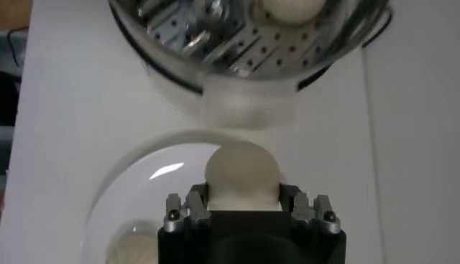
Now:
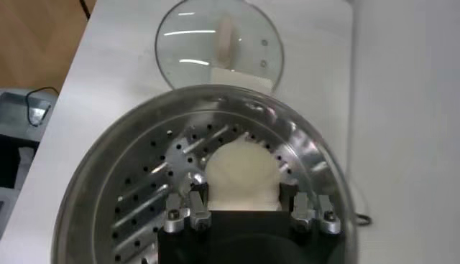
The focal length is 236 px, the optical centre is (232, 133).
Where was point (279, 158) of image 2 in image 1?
out of view
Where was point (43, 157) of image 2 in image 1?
[41, 11]
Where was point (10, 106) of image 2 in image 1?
out of view
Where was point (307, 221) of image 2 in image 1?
on the gripper
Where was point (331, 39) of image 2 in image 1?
out of view
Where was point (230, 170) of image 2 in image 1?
moved
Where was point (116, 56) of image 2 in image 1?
out of view
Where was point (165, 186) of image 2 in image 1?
out of view
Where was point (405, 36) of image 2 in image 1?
out of view
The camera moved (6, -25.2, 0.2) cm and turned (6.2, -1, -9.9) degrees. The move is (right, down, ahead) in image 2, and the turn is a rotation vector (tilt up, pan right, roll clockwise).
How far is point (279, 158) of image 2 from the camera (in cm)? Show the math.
In image 1: out of view, so can't triangulate
Estimated depth: about 32.2 cm
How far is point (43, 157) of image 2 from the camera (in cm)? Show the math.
In image 1: (41, 11)
Lens distortion: small
Without the rotation = (41, 11) rotated by (-6.2, 1, 9.9) degrees = (78, 15)
Disparity in y = 15 - 157 = -142 px
Pixels from centre = 15 - 133 = -118 px
Depth = (focal length * move down - pixels from centre * move ahead) / disparity = (236 * (-25.2) - (-118) * 0.2) / (-142) = (-5947.2 - (-23.6)) / (-142) = -5923.6 / (-142) = 41.7 cm
